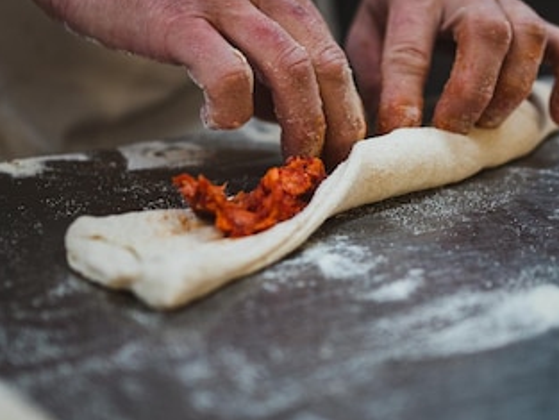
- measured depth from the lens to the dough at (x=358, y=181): 30.0 inches.
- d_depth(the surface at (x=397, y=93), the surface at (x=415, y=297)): 5.7 inches.
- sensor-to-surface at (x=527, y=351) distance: 25.3 inches.
